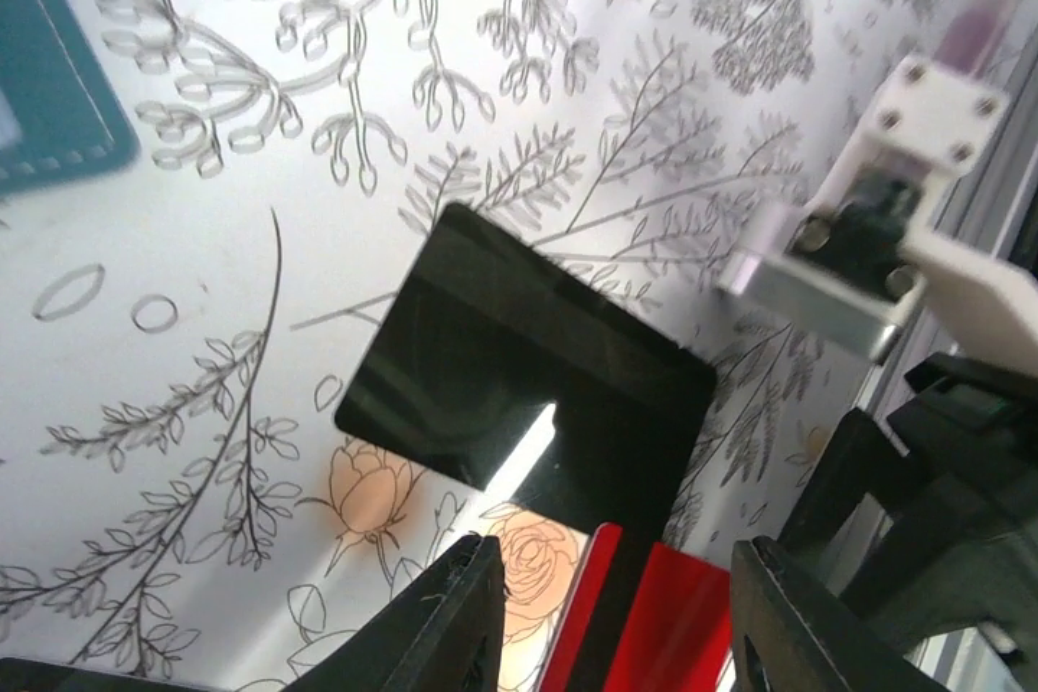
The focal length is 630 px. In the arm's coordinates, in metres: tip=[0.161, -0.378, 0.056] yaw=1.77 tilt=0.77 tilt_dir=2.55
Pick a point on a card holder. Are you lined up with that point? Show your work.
Card holder: pixel (68, 136)
Where the gripper would land if it went straight down: (492, 518)
Gap right in the image: about -0.073 m
Gap up in the image: about 0.067 m
Image right, in the arm's axes = (cos(yaw), sin(yaw)) = (cos(1.77), sin(1.77)) = (-0.198, 0.980)
Image up, in the arm's axes = (-sin(yaw), cos(yaw)) = (-0.980, -0.198)
Move = gap right * image right + gap up * image up = -0.073 * (-0.198, 0.980) + 0.067 * (-0.980, -0.198) = (-0.051, -0.085) m
Target = tip + move = (0.161, -0.378) + (-0.051, -0.085) = (0.110, -0.463) m
Distance to move = sqrt((-0.051)^2 + (-0.085)^2) = 0.099 m
Lined up (within 0.02 m)? 0.099 >= 0.02, so no
